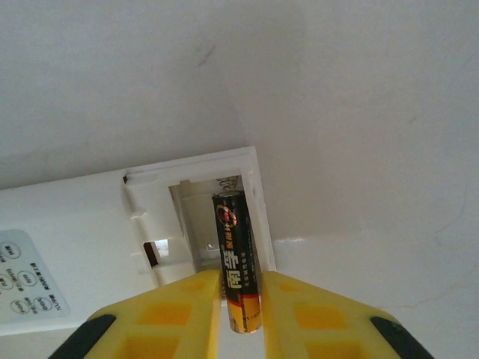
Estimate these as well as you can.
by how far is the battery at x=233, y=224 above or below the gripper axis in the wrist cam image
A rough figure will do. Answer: 23 millimetres up
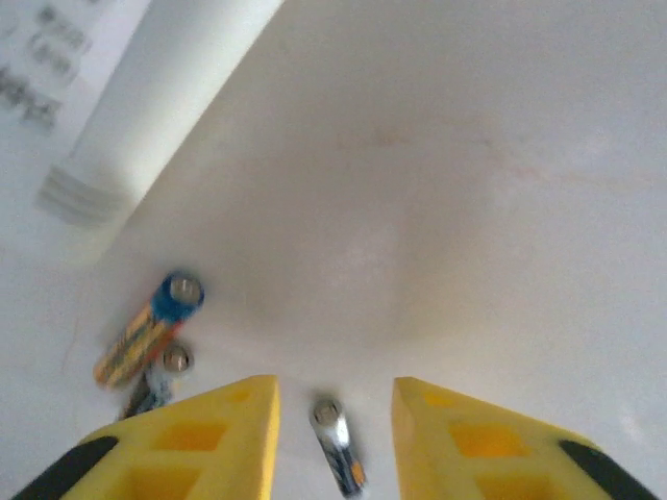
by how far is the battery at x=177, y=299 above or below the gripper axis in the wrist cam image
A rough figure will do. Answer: 23 millimetres up
